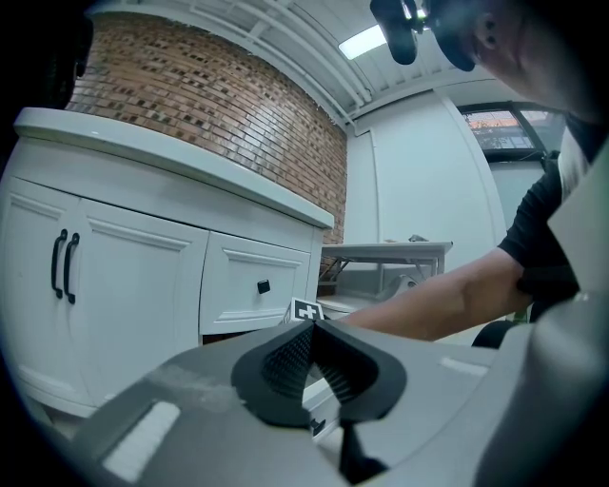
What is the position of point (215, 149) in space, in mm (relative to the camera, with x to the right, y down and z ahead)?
(-497, -522, 626)

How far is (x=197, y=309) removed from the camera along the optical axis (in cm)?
23.9

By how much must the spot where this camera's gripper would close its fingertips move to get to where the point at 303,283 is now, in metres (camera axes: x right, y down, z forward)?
(-0.018, 0.067, 0.321)

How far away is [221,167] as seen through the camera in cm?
24.5

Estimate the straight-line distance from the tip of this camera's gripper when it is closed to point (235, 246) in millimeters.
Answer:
257

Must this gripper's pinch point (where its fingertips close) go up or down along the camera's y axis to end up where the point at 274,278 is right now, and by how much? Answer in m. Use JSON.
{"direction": "down", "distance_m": 0.035}

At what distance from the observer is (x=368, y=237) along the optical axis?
120.8 centimetres

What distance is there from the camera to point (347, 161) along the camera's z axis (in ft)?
4.895

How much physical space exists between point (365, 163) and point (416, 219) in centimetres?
79.8

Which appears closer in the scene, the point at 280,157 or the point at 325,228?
the point at 325,228

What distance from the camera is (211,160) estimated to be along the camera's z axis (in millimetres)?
229

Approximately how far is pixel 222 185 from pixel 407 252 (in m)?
0.726

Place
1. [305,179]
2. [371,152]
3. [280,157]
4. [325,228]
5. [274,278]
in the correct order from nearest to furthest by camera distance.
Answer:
[274,278]
[325,228]
[280,157]
[305,179]
[371,152]

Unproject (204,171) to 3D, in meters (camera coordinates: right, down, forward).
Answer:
(-0.195, -0.140, 0.223)

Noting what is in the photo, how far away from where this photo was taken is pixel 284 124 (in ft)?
3.051

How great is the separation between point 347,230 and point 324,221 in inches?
38.14

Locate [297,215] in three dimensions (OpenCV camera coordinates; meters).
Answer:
(-0.026, -0.085, 0.408)

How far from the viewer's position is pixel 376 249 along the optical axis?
62.8 cm

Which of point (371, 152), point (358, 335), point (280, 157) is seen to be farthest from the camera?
point (371, 152)

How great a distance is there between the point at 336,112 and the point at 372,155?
821 millimetres

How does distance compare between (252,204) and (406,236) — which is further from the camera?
(406,236)

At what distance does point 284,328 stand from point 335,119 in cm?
212.4

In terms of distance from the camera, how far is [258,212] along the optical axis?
1.125 ft

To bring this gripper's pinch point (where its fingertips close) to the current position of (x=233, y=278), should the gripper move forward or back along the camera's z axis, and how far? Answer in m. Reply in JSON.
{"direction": "forward", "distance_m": 0.187}

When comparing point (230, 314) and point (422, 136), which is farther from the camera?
point (422, 136)

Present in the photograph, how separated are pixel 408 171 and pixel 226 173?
1.404 m

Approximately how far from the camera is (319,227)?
48.1cm
